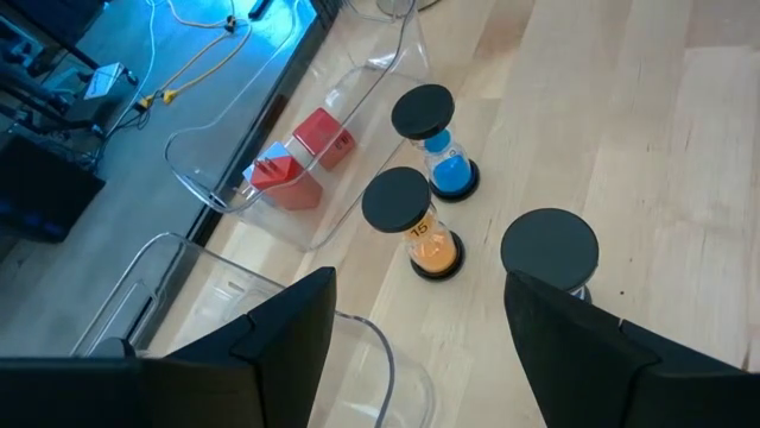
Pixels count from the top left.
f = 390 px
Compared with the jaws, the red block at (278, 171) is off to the left.
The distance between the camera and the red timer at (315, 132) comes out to 17 inches.
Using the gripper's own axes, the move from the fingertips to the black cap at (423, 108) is 1 inch to the right, 1 inch up and 8 inches forward.
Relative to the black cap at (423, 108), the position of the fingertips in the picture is lower.
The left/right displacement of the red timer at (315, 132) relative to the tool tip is 3 inches to the left.
